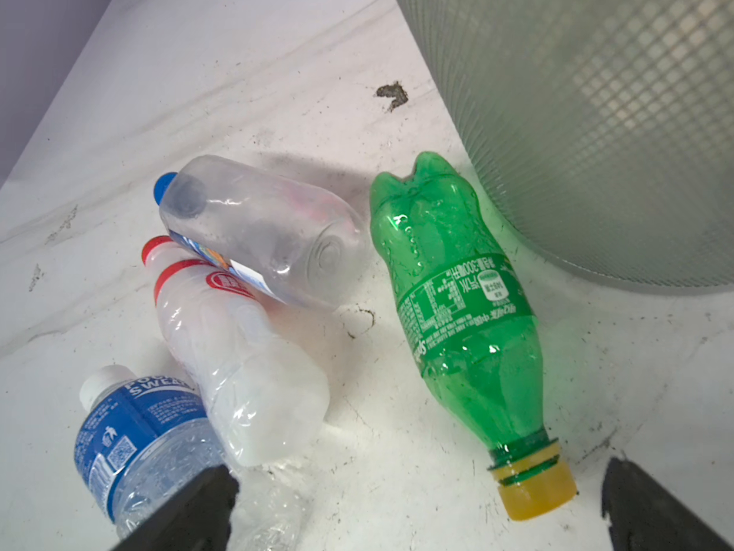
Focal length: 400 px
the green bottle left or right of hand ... Right
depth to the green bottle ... 7 inches
